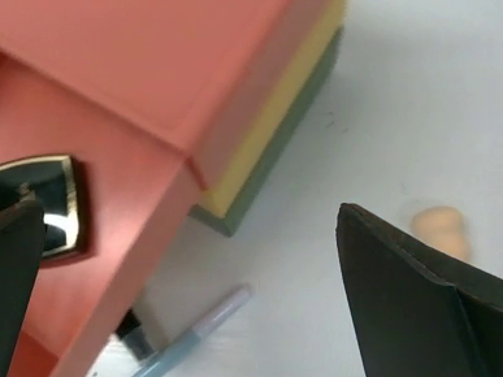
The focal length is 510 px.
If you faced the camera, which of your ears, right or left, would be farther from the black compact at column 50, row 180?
Left.
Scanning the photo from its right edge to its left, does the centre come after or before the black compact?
Before.
